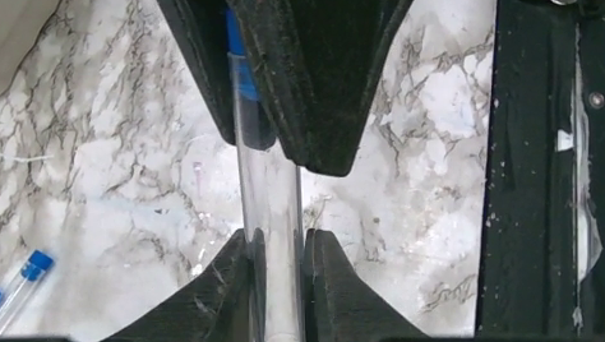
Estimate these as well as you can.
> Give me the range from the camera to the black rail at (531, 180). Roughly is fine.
38 cm
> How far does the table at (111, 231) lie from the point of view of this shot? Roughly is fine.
35 cm
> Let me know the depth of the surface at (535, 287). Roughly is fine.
35 cm
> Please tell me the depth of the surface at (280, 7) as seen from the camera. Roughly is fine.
9 cm
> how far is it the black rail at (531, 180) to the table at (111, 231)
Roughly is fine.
28 cm
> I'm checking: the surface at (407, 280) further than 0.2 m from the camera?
Yes
